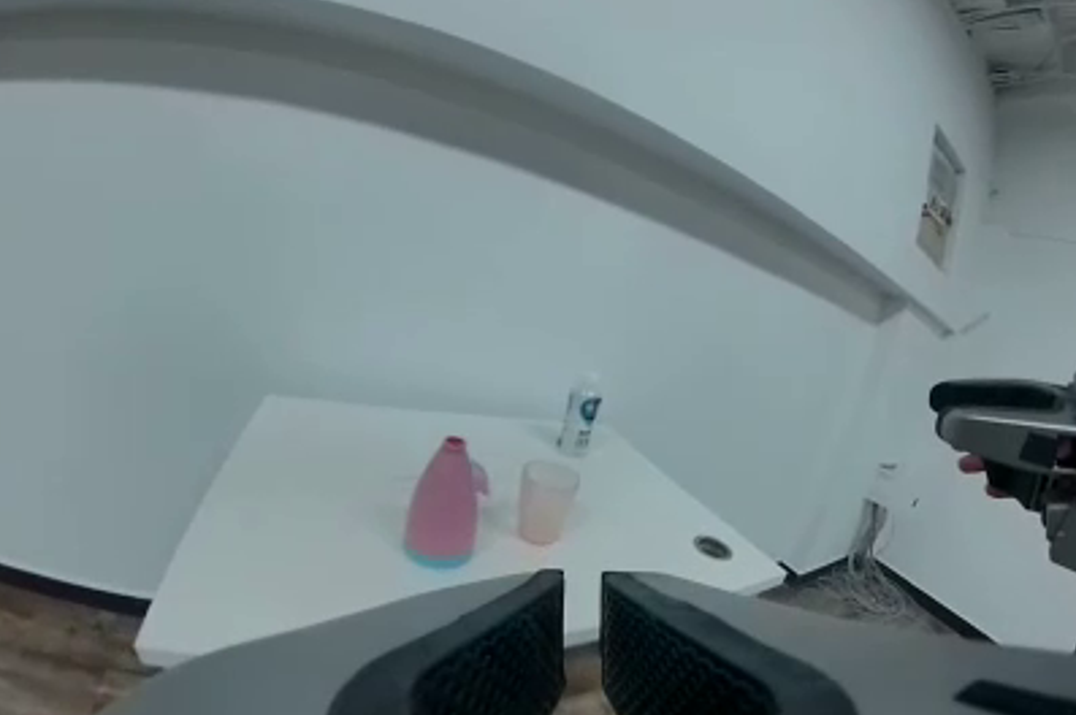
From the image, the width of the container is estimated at 7.7 centimetres.
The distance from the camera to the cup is 50.9 centimetres.
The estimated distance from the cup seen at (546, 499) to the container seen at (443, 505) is 13.5 centimetres.
